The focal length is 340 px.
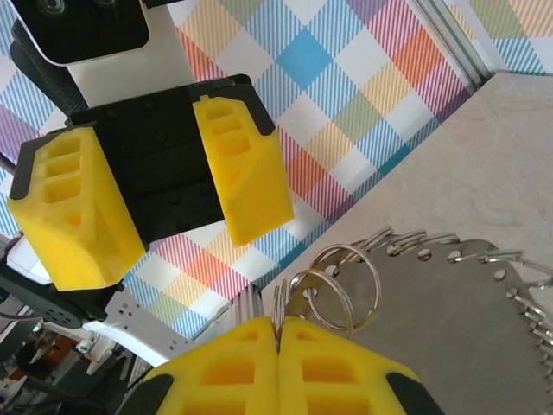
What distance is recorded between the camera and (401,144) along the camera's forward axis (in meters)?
0.80

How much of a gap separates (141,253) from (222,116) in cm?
6.6

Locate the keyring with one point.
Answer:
(346,278)

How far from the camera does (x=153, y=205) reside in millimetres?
164

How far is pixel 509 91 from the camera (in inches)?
24.53

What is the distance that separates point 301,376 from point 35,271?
419 millimetres

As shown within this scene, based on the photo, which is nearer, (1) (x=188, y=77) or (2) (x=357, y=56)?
(1) (x=188, y=77)

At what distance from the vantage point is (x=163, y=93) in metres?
0.15

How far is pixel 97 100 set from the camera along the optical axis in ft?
0.51

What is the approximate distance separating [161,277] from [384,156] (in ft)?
2.08

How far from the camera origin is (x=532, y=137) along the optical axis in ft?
1.70

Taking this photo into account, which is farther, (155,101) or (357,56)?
(357,56)

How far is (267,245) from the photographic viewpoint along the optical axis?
0.87m

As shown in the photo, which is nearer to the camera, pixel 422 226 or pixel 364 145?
pixel 422 226

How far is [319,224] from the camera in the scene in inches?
34.01

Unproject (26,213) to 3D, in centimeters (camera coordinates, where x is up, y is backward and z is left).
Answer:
(-0.2, -9.9, 7.3)

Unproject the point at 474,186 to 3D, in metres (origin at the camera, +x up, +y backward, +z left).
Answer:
(0.036, -0.544, -0.327)
